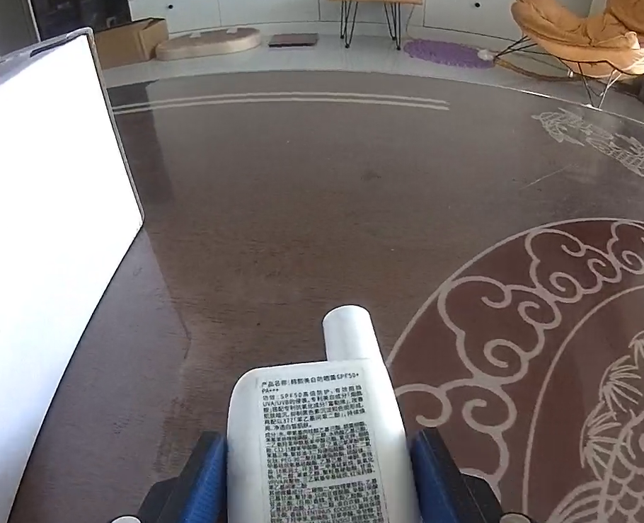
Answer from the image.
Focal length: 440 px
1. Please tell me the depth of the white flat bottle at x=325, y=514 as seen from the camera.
Roughly 92 mm.
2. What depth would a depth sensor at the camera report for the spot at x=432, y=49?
Roughly 2152 mm.
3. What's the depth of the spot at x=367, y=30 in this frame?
Roughly 2310 mm.
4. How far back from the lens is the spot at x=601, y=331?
Roughly 171 mm.
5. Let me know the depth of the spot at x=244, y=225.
Roughly 227 mm.
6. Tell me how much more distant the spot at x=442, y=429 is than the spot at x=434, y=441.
Roughly 41 mm.
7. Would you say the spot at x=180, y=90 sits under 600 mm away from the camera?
Yes.
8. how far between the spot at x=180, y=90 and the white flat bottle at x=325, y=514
Roughly 405 mm.
